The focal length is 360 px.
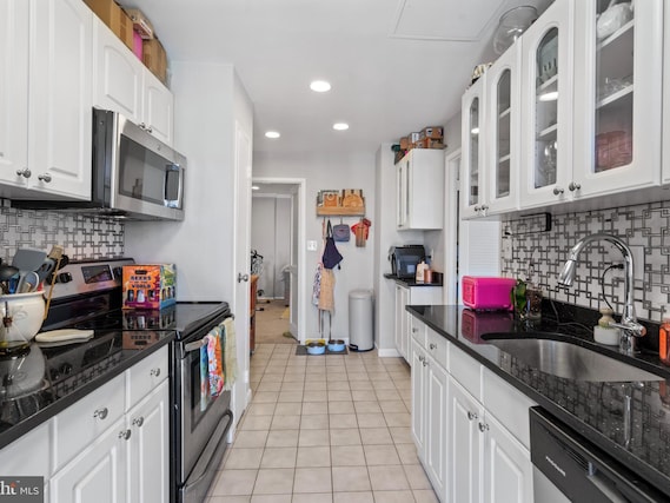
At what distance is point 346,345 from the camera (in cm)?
432

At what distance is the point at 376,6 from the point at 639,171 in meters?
1.35

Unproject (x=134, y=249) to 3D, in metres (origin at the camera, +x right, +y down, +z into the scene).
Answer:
(-1.25, -0.01, 2.28)

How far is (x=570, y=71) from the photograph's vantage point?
48.7 inches

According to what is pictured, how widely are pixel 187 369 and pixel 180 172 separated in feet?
3.82

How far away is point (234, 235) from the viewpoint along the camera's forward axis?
2303 millimetres

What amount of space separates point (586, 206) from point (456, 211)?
1847 millimetres

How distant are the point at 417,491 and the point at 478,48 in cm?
241

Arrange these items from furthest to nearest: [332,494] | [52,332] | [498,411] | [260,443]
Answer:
[260,443] > [332,494] > [52,332] > [498,411]

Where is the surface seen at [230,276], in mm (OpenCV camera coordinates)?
(-653, 154, 2266)

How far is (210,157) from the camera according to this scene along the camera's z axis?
2.28 m

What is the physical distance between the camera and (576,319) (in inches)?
63.6

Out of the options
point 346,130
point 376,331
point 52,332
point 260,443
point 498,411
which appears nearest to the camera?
point 498,411

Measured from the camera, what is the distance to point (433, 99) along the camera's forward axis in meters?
2.80

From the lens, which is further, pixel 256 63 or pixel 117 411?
pixel 256 63

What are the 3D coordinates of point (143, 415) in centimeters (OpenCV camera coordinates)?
(-68, 58, 128)

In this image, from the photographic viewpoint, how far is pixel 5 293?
1.25 metres

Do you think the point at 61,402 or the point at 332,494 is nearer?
the point at 61,402

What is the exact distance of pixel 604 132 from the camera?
114cm

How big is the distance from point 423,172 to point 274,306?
4.57 metres

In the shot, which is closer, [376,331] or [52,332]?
[52,332]

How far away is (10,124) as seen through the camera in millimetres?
1100

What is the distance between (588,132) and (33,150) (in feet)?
5.92
